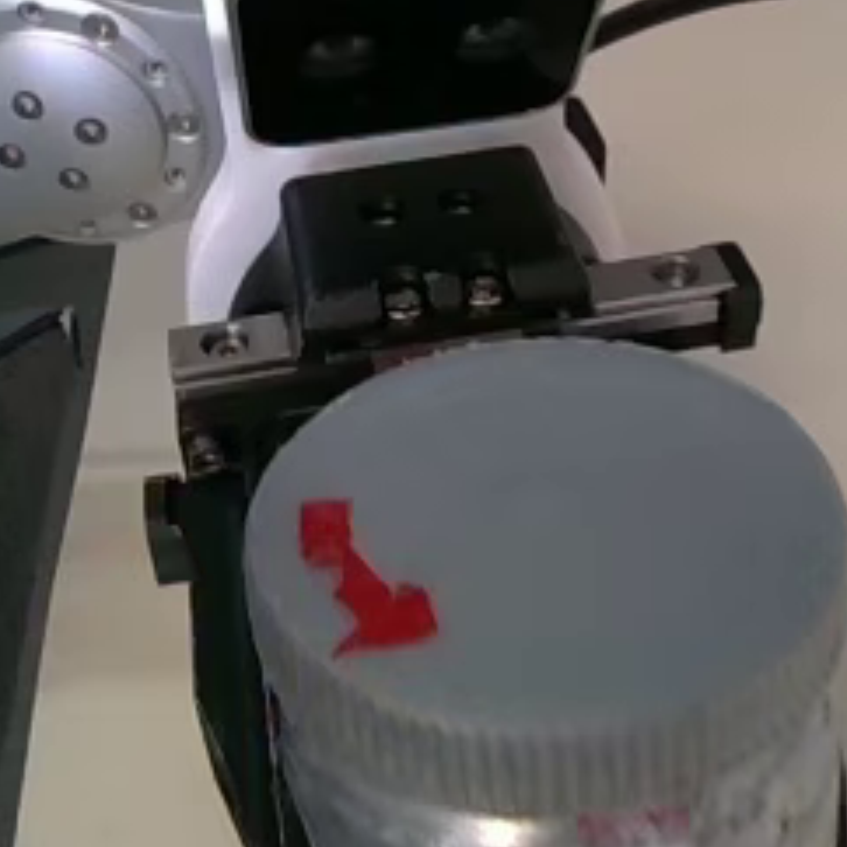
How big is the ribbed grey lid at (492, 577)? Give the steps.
Physical size ≈ 3.9 cm
Opposite edges: (246, 577), (845, 577)
Apparent size = 845 - 246 = 599 px
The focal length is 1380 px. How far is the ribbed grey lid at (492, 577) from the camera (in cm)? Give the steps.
Depth = focal length * physical size / apparent size = 1380 * 3.9 / 599 = 9.0 cm
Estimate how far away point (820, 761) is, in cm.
9.3
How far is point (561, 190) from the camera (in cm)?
19.2
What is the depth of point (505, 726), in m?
0.078
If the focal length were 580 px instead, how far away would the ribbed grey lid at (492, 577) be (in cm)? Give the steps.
Depth = focal length * physical size / apparent size = 580 * 3.9 / 599 = 3.8 cm
